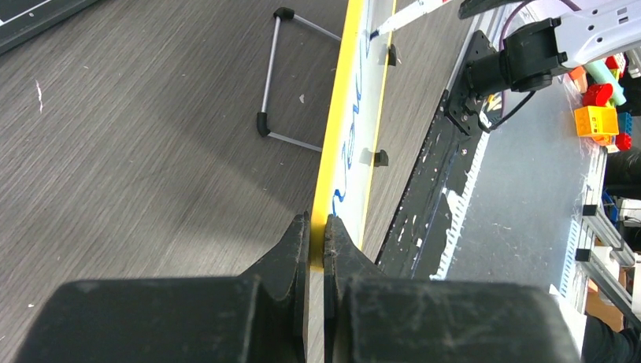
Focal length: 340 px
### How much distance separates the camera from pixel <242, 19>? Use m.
0.366 metres

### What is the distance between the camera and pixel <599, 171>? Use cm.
85.8 centimetres

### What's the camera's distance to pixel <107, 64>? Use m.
0.293 metres

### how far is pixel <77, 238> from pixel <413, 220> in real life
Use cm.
38.7 centimetres

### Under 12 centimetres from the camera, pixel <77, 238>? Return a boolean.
False

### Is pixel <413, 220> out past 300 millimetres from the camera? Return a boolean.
True

